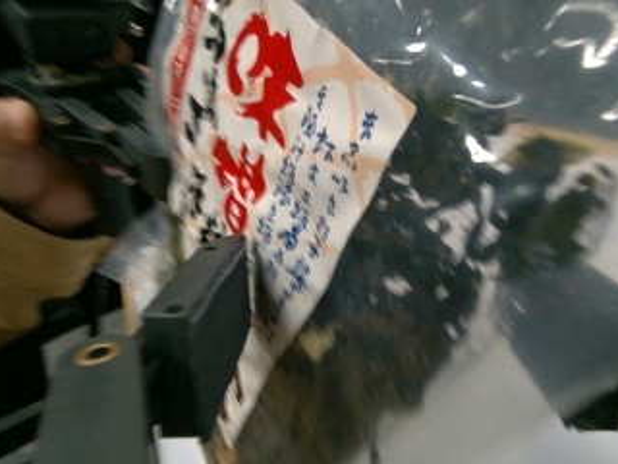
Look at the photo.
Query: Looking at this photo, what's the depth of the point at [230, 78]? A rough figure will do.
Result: 14 centimetres
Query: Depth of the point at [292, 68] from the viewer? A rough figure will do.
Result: 11 centimetres
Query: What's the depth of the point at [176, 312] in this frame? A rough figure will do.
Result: 8 centimetres
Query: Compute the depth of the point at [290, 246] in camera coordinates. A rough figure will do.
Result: 12 centimetres
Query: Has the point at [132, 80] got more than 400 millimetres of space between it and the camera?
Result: No
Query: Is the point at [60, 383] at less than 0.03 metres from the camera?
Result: No
